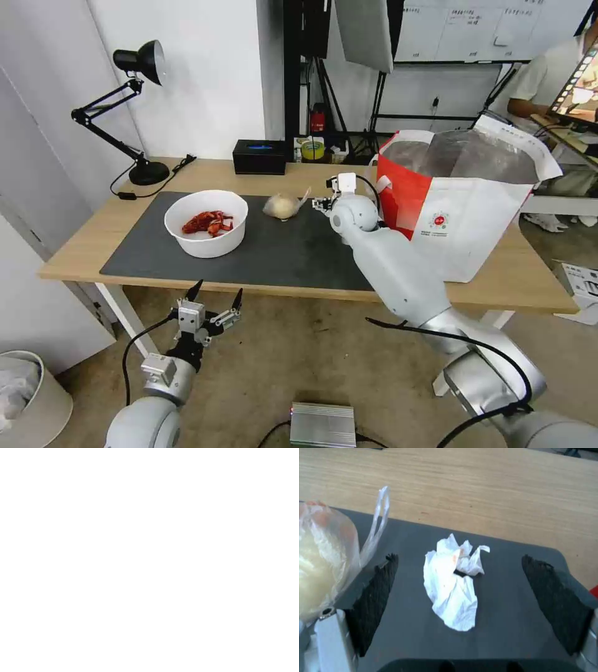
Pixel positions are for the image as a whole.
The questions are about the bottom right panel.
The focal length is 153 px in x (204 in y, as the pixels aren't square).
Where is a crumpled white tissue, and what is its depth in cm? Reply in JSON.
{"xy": [453, 585], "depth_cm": 16.2}
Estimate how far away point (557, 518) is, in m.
0.263
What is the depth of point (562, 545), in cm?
23.5
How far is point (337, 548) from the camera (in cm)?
13.7
